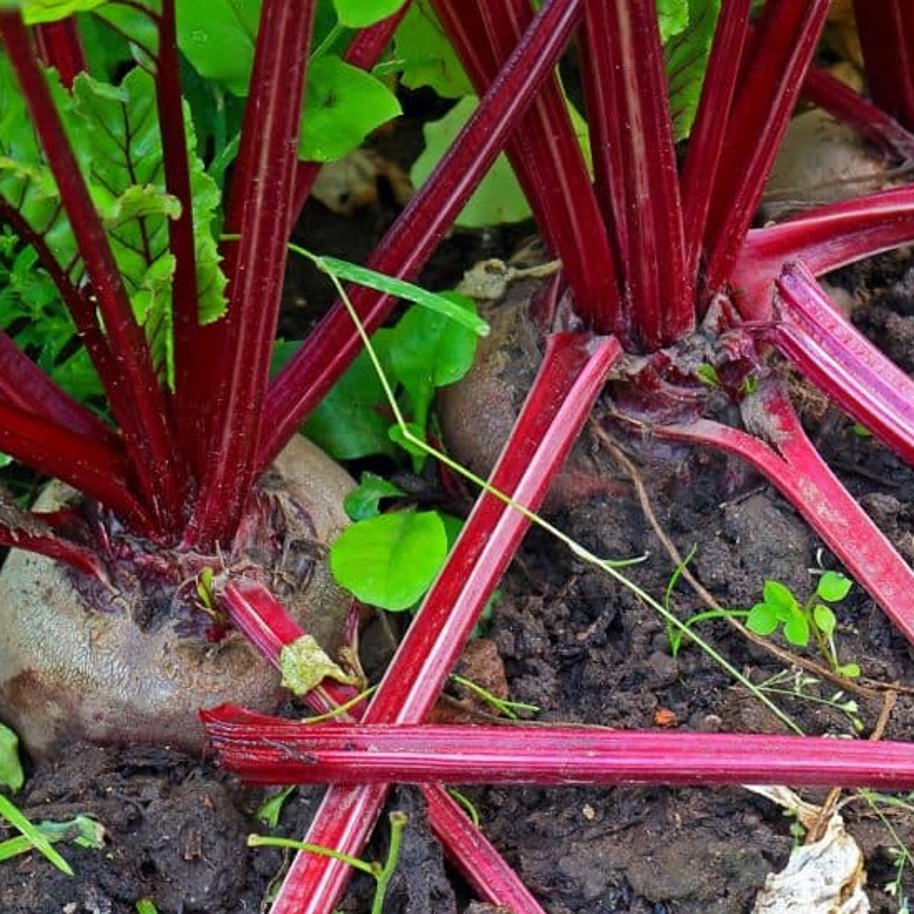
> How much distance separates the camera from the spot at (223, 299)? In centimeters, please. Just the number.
55.3
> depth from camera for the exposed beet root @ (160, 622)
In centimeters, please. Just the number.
58.5
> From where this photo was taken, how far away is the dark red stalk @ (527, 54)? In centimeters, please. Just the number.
56.8
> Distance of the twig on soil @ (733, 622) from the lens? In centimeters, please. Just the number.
58.8
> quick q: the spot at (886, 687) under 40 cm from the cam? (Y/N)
N
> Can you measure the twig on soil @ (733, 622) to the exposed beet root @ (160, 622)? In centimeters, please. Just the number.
13.8
